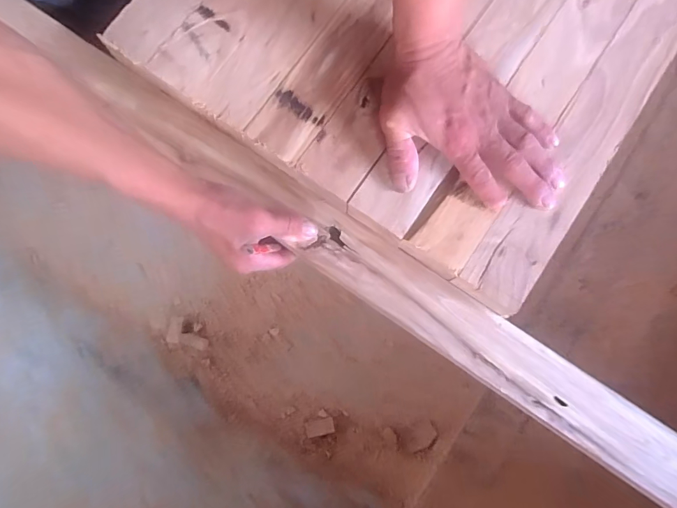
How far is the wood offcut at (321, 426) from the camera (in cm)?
95.3
